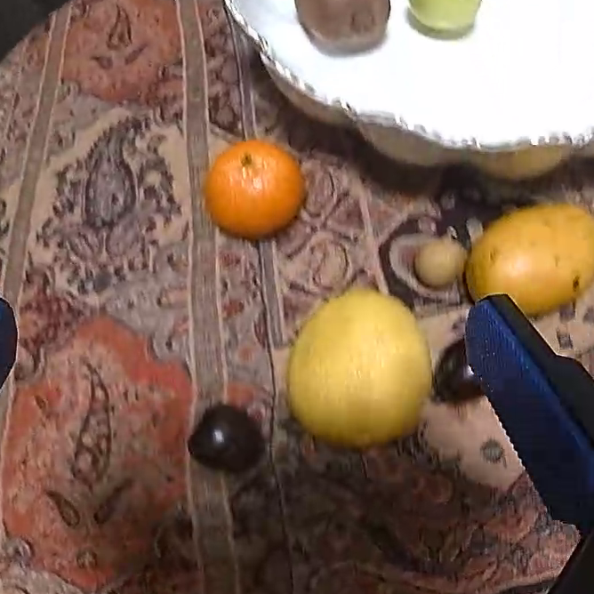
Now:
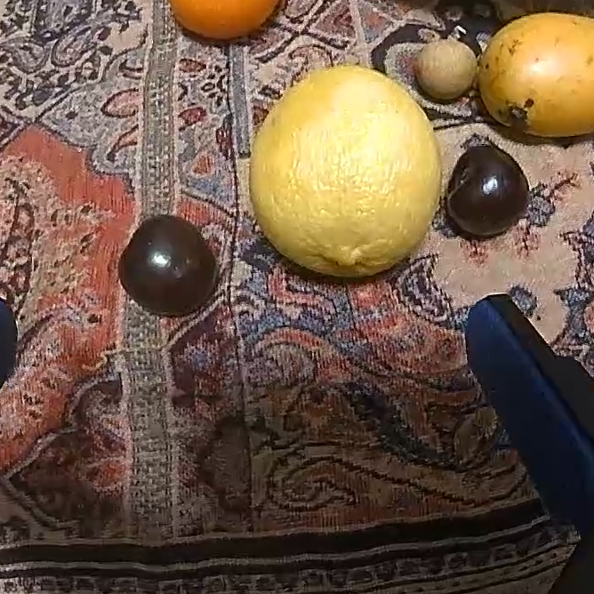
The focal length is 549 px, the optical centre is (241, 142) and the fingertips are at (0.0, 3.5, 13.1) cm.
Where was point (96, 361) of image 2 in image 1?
[172, 508]
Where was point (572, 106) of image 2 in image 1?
[540, 297]
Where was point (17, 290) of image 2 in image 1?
[101, 453]
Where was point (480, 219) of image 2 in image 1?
[461, 394]
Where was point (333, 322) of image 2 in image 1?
[349, 473]
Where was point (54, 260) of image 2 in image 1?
[130, 431]
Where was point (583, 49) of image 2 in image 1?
[552, 250]
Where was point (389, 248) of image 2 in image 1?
[391, 431]
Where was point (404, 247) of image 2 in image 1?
[403, 426]
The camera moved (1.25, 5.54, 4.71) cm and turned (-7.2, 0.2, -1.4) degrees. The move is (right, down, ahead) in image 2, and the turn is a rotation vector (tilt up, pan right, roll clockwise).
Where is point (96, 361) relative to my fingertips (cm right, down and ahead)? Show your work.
In image 1: (172, 508)
Lens distortion: significant, but it mostly cancels in the depth
With the camera's turn undone = (172, 508) rotated by (7.2, -0.2, 1.4) degrees = (167, 414)
Disparity in x = 167 - 96 = 71 px
Pixels from centre = 167 - 241 = -74 px
Depth = (focal length · move right - pixels from centre · move ahead) / disparity = (549 · 1.25 - (-74) · 4.71) / 71 = (686.25 - (-348.54)) / 71 = 1034.79 / 71 = 14.6 cm
Right of the camera ≈ -4.2 cm
Down from the camera ≈ 6.3 cm
From the fingertips = (right, down, depth) - fingertips = (-4.2, 6.3, 14.6) - (0.0, 3.5, 13.1) = (-4.2, 2.8, 1.5) cm
Would closing now pinch that exact spot? no
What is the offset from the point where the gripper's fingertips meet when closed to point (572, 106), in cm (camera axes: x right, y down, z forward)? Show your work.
In image 1: (540, 297)
Lens distortion: too large to triangulate
Depth by eye ≈ 16.0 cm
Right of the camera ≈ 11.1 cm
Down from the camera ≈ -1.2 cm
From the fingertips = (right, down, depth) - fingertips = (11.1, -1.2, 16.0) - (0.0, 3.5, 13.1) = (11.1, -4.7, 2.9) cm
Would closing now pinch that exact spot? no
